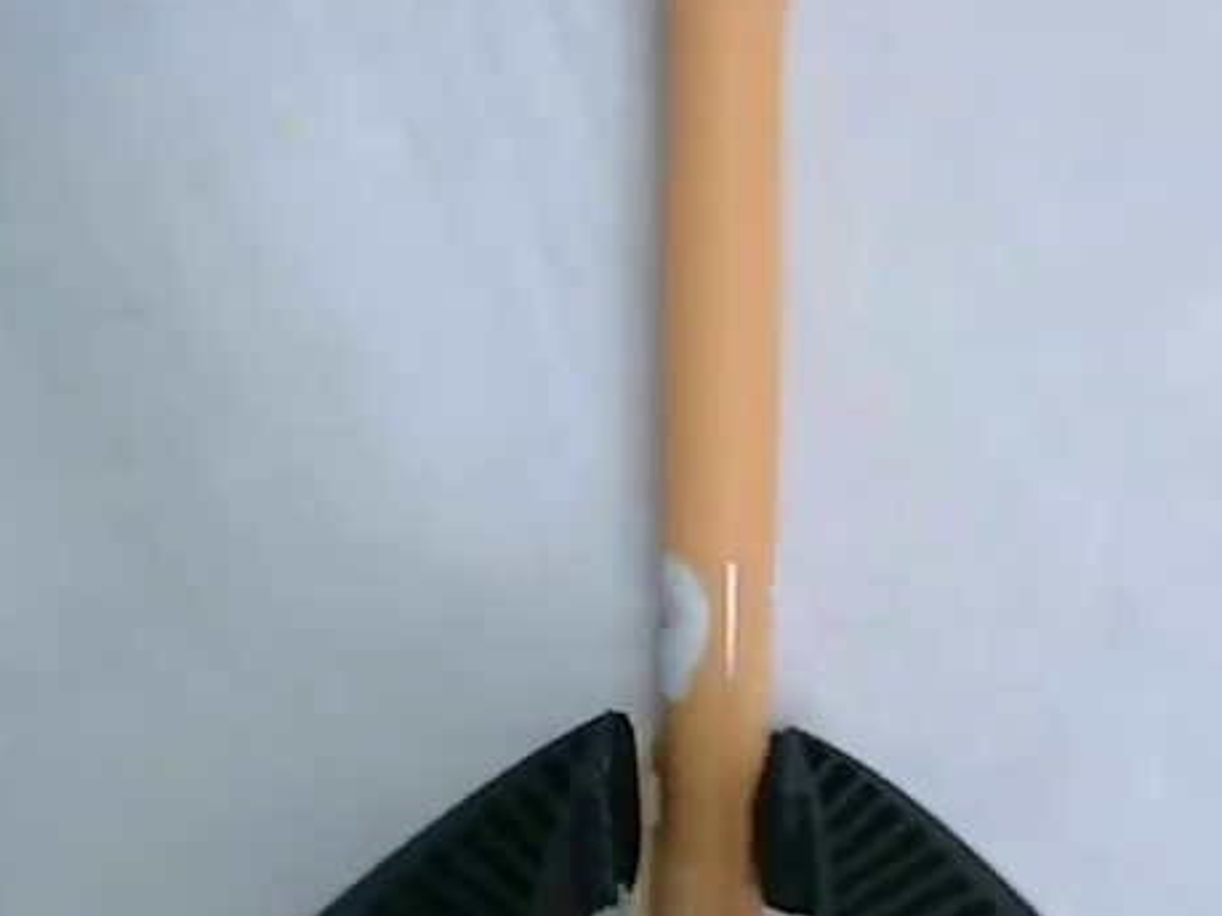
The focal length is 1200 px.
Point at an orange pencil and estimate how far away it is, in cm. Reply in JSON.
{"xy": [722, 347], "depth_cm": 14.1}
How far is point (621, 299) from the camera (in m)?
0.14
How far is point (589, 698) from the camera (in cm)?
15.0
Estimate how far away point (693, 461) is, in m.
0.14
